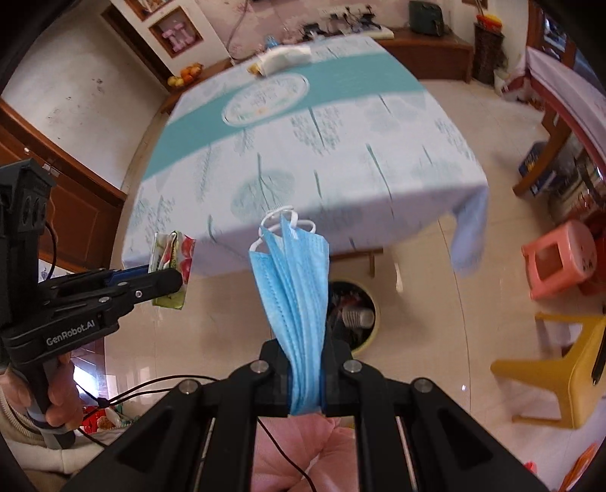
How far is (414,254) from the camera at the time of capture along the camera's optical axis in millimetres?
859

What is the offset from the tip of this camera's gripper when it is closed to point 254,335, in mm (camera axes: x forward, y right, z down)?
(824, -215, 287)

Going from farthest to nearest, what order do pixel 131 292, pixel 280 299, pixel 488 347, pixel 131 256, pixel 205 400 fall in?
pixel 488 347 > pixel 131 256 > pixel 131 292 > pixel 280 299 > pixel 205 400

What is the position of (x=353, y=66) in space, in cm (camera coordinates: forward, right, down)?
(37.2, 11.2, -43.2)

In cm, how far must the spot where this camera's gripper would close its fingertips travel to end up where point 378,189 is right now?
20.3

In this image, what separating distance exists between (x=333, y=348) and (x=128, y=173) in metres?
2.675

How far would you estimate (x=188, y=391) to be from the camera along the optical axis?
61mm

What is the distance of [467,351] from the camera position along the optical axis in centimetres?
67.6

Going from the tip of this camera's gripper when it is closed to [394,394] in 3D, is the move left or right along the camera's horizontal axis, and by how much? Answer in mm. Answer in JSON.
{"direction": "right", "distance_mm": 30}

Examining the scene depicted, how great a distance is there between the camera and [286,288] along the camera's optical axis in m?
0.096

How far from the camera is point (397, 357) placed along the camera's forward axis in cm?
76.0

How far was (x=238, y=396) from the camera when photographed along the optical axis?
6.2 centimetres

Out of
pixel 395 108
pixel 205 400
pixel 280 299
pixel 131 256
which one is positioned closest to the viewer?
pixel 205 400

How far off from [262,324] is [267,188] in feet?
2.489

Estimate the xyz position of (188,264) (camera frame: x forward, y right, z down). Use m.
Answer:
(0.163, -0.089, 0.003)

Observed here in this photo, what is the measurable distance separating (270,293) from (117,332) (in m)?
1.849

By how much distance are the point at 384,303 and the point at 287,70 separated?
2.734ft

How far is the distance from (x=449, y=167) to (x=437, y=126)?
8.8 cm

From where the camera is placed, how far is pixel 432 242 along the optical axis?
0.850 meters

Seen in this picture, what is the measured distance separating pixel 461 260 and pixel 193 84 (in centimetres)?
170.3

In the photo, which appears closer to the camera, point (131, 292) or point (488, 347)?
point (131, 292)

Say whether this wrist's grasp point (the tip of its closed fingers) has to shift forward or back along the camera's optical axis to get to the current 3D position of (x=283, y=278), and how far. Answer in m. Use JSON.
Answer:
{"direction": "back", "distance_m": 0.031}

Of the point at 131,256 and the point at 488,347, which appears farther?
the point at 488,347

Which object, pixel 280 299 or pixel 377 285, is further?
pixel 377 285

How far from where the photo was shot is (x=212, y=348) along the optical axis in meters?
0.990

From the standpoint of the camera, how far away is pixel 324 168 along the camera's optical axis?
294 millimetres

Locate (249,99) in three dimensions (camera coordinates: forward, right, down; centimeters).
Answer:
(42.1, -12.3, -36.3)
